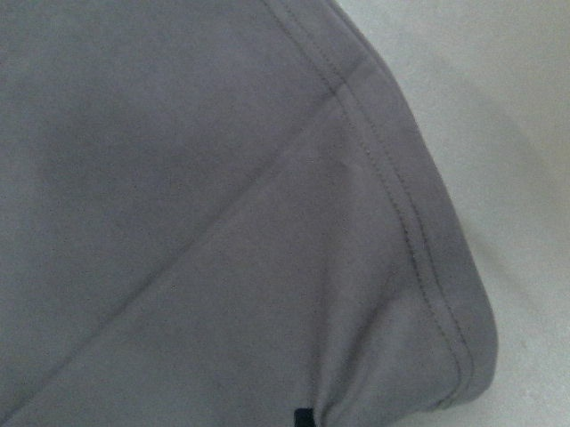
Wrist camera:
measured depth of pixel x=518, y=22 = 0.179 m
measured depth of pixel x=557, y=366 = 0.177 m
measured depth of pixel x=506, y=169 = 0.181 m
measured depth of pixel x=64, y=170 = 0.202 m
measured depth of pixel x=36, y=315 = 0.201 m
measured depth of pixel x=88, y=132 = 0.201 m
